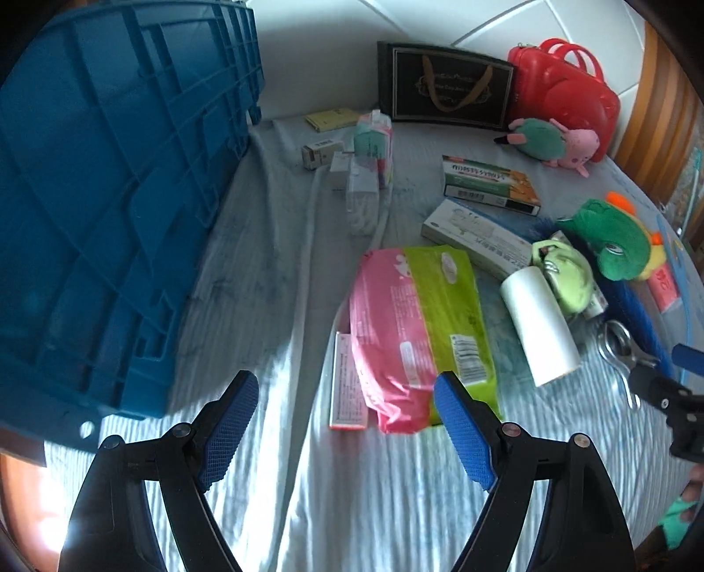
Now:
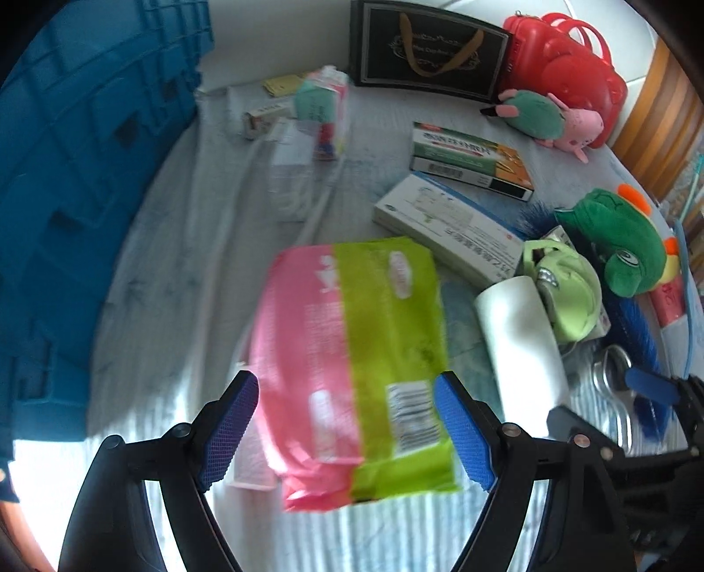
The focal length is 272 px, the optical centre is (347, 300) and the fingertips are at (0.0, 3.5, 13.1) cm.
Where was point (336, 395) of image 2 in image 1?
[416, 344]
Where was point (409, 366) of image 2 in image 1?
[462, 325]
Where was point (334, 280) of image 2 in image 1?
[406, 271]
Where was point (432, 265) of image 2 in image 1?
[469, 263]
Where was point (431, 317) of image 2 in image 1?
[472, 296]
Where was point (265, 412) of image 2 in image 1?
[366, 361]
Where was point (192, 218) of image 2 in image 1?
[276, 230]
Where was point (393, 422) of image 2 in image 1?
[457, 359]
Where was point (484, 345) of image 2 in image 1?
[510, 319]
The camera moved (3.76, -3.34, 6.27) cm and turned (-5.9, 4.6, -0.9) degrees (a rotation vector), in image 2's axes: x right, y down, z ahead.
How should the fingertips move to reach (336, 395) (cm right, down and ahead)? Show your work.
In image 1: (416, 344)
Lens distortion: small
Without the rotation = (416, 344) rotated by (5.9, -4.6, 0.9) degrees = (392, 316)
Parallax in y = 316 − 395 = -79 px
Pixels from centre = 316 − 300 = 16 px
Depth = (focal length × move down − pixels from centre × move ahead) / parallax = (272 × (-3.34) − 16 × 6.27) / (-79) = (-908.48 − 100.32) / (-79) = -1008.8 / (-79) = 12.8 cm
Right of the camera ≈ -0.6 cm
Down from the camera ≈ 4.7 cm
From the fingertips = (right, down, depth) − fingertips = (-0.6, 4.7, 12.8) − (0.0, 3.5, 13.1) = (-0.6, 1.2, -0.3) cm
Is that point where the fingertips would close? maybe
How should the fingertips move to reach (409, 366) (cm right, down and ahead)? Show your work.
In image 1: (462, 325)
Lens distortion: small
Without the rotation = (462, 325) rotated by (5.9, -4.6, 0.9) degrees = (436, 298)
Parallax in y = 298 − 366 = -68 px
Pixels from centre = 298 − 300 = -2 px
Depth = (focal length × move down − pixels from centre × move ahead) / parallax = (272 × (-3.34) − (-2) × 6.27) / (-68) = (-908.48 − (-12.54)) / (-68) = -895.94 / (-68) = 13.2 cm
Right of the camera ≈ 3.2 cm
Down from the camera ≈ 3.3 cm
From the fingertips = (right, down, depth) − fingertips = (3.2, 3.3, 13.2) − (0.0, 3.5, 13.1) = (3.2, -0.2, 0.1) cm
Is that point where the fingertips would close? maybe
